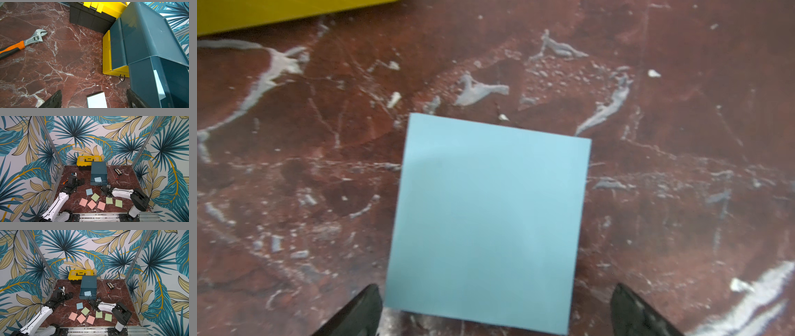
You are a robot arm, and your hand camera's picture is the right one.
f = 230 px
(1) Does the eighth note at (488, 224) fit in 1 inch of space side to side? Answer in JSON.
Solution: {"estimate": false}
